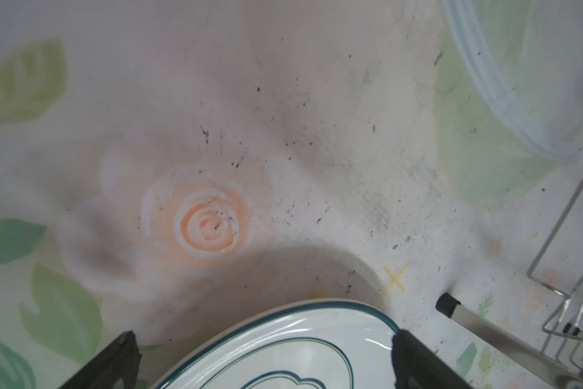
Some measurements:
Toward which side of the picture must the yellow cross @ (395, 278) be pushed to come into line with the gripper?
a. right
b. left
b
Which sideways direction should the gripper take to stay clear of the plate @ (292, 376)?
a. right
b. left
b
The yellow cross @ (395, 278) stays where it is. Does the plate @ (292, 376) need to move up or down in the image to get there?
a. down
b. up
b
